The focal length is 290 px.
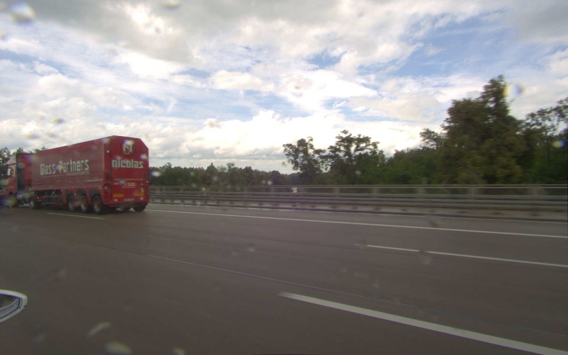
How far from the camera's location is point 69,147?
17254mm

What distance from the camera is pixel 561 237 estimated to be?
8.14 meters

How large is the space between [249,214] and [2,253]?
9379 millimetres

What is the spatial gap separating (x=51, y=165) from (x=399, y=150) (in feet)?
157

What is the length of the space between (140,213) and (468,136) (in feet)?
103

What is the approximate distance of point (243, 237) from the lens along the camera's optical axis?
813 cm

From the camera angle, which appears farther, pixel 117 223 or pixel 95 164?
pixel 95 164

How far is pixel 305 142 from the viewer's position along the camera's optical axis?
155ft

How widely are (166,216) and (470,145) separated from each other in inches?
1214

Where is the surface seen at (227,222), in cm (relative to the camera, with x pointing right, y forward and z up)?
(-229, 1180, -152)

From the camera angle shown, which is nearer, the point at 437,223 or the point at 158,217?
the point at 437,223

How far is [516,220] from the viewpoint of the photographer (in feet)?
39.1

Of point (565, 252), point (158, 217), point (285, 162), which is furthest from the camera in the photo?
point (285, 162)

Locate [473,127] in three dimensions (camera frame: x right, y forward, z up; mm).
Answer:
(20016, 30791, 5675)

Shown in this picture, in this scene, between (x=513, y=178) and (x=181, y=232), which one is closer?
(x=181, y=232)

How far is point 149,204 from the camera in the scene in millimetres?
16028

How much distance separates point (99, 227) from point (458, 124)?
114 feet

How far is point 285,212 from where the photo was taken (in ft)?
51.4

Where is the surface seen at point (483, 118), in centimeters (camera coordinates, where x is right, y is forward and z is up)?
(2062, 3007, 640)

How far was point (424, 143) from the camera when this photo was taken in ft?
183

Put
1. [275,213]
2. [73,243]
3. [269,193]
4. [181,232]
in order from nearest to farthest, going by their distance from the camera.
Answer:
1. [73,243]
2. [181,232]
3. [275,213]
4. [269,193]

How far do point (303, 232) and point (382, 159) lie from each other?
7067 cm

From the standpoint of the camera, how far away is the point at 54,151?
1829cm
